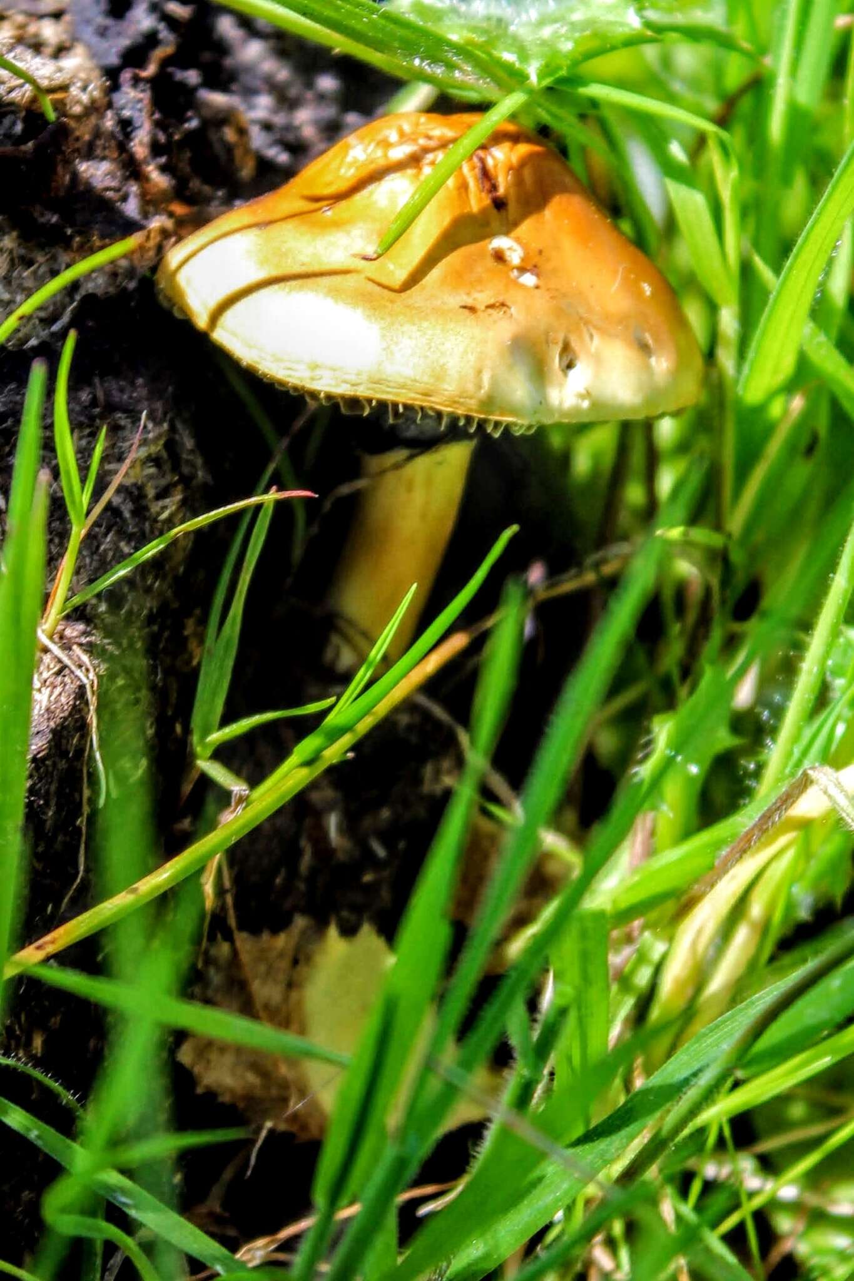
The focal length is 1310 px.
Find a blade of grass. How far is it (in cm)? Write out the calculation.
Position in the image: (184, 1013)
Edges: (29, 970), (346, 1062)
Span in the image = sqrt((346 - 29)^2 + (1062 - 970)^2) = 330 px
Actual span: about 2.5 cm
Depth = focal length * actual span / span in the image = 1310 * 2.5 / 330 = 9.9 cm
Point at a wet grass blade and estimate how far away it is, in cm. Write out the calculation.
Position in the image: (412, 953)
Edges: (310, 1271), (520, 590)
Span in the image = sqrt((520 - 310)^2 + (1271 - 590)^2) = 713 px
Actual span: about 5.0 cm
Depth = focal length * actual span / span in the image = 1310 * 5.0 / 713 = 9.2 cm
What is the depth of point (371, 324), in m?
0.143
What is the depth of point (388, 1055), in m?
0.091
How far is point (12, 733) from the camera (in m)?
0.102
